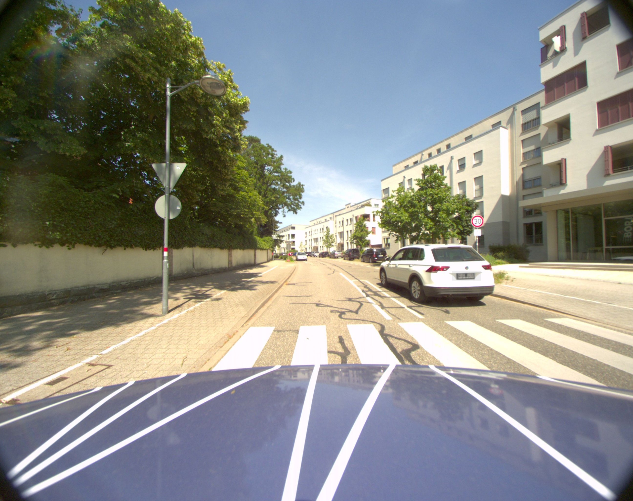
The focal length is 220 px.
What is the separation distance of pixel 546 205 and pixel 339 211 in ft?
168

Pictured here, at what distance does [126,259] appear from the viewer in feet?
25.7

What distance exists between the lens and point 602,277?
9835mm

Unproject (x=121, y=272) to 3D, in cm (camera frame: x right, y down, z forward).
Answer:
(-677, 67, 765)

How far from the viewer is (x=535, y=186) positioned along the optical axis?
860 inches

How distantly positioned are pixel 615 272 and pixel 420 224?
8787 mm

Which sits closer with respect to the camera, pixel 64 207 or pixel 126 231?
pixel 64 207

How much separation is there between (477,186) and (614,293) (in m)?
22.1

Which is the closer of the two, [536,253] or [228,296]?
[228,296]

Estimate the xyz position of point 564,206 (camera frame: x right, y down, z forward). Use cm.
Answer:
(1598, -301, 1439)

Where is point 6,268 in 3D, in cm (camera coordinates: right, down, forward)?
(-713, 35, 510)

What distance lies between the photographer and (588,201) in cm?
1347

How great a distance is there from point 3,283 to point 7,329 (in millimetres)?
1107

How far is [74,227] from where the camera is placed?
20.0 feet

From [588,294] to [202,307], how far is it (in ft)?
39.0

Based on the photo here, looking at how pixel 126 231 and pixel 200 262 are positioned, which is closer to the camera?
pixel 126 231

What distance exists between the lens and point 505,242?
23130mm

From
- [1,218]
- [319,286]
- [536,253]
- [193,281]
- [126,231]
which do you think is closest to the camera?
[1,218]

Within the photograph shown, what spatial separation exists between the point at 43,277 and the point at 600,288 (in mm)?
17129

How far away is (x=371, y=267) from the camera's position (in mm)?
19066

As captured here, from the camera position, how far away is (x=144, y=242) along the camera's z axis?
8.23m

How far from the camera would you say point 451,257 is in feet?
17.1

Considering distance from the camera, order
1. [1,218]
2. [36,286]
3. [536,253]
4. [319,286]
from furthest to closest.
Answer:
[536,253] → [319,286] → [36,286] → [1,218]
